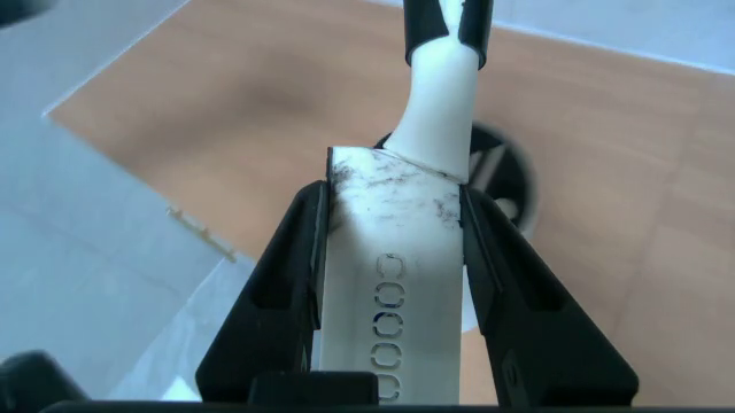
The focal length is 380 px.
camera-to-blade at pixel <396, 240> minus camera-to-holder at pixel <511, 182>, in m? About -0.178 m
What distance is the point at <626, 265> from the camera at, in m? About 0.444 m
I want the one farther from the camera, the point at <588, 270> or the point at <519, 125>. The point at <519, 125>
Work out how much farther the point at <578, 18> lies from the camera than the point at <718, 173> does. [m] About 0.111 m
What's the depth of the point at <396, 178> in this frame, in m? About 0.137 m
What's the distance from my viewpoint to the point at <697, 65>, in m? About 0.547 m
